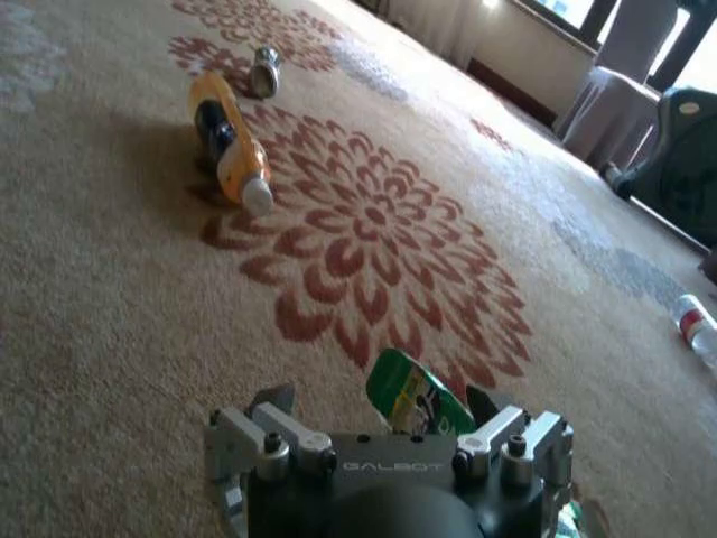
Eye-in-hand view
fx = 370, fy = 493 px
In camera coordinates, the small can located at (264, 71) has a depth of 700 mm.
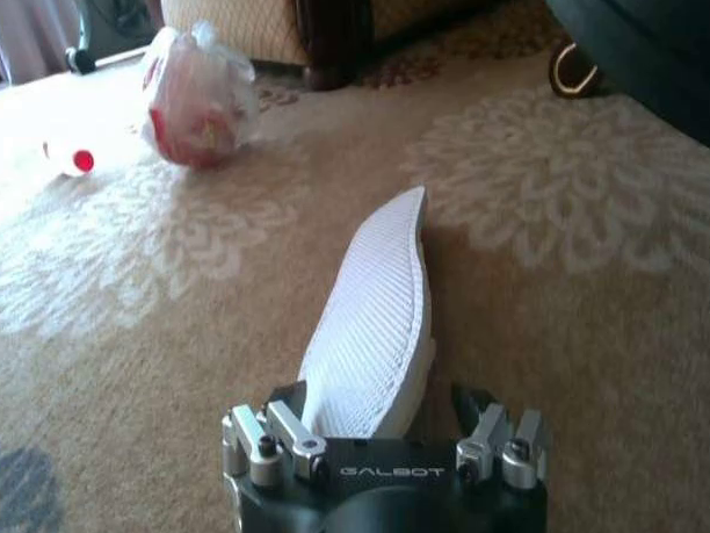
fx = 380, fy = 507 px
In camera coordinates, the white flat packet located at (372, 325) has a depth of 216 mm.
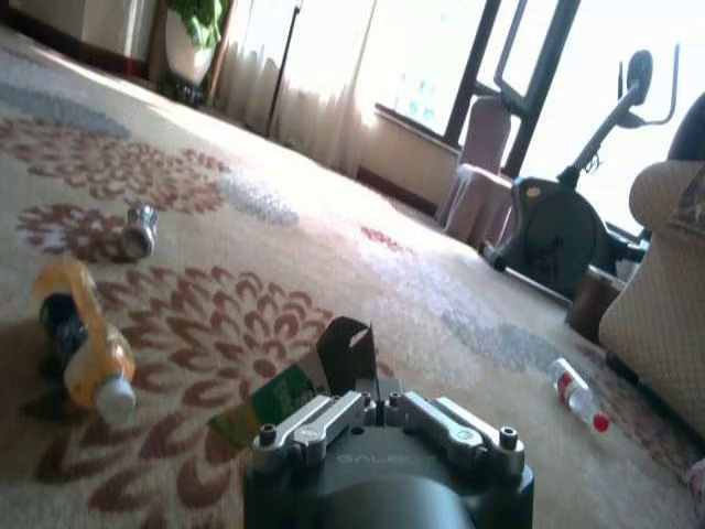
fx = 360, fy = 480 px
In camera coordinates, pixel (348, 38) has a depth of 2927 mm.
